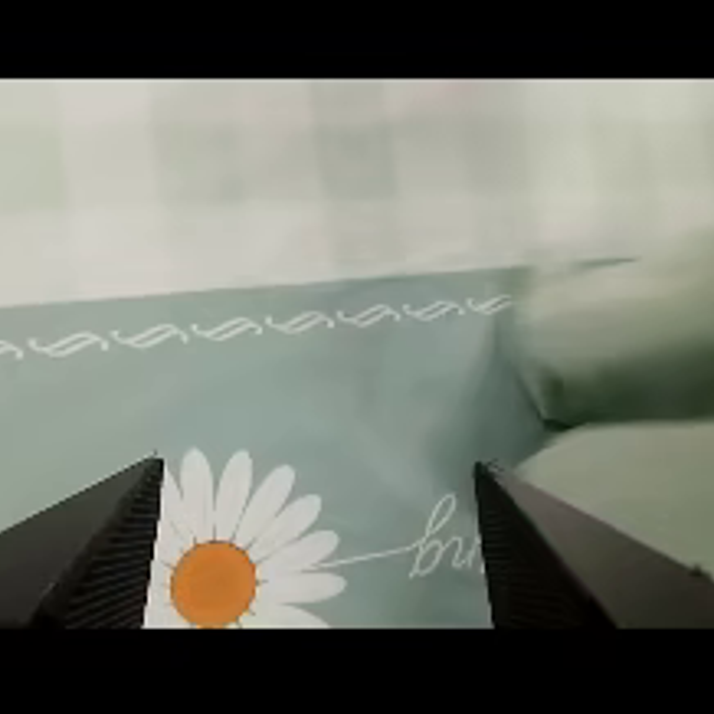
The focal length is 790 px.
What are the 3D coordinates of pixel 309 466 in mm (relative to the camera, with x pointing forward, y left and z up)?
(362, 22, -51)

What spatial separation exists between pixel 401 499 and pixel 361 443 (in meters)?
0.033

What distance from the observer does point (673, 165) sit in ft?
1.480

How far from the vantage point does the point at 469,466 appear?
38.9cm

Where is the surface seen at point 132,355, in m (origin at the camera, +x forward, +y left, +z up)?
(0.340, 0.098, 0.001)

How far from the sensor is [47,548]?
0.085 m

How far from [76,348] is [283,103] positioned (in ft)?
0.495

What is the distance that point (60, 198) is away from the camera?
1.102ft

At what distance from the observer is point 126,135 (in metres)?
0.348

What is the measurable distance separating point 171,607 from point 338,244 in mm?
182

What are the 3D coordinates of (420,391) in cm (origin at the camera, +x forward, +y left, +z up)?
(38.5, -3.1, -1.7)

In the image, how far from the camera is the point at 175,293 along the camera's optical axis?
0.349m

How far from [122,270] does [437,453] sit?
0.170 metres

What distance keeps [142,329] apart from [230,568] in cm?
11.2

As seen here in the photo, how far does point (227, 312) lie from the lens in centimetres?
35.7

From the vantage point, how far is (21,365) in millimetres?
323

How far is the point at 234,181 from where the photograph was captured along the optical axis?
14.31 inches

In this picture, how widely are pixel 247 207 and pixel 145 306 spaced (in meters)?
0.066
